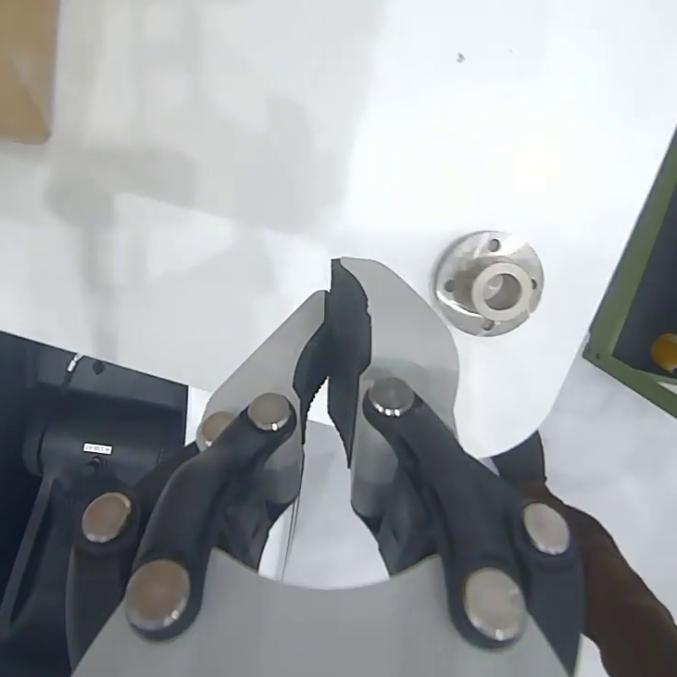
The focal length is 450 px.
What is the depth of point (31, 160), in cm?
22.8
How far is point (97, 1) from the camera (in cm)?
20.9
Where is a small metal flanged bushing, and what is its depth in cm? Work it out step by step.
Position in the image: (490, 275)
Edges: (433, 283), (543, 283)
Apparent span = 543 − 433 = 110 px
True span ≈ 6.0 cm
Depth = focal length × true span / apparent span = 450 × 6.0 / 110 = 24.5 cm
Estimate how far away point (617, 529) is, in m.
1.005
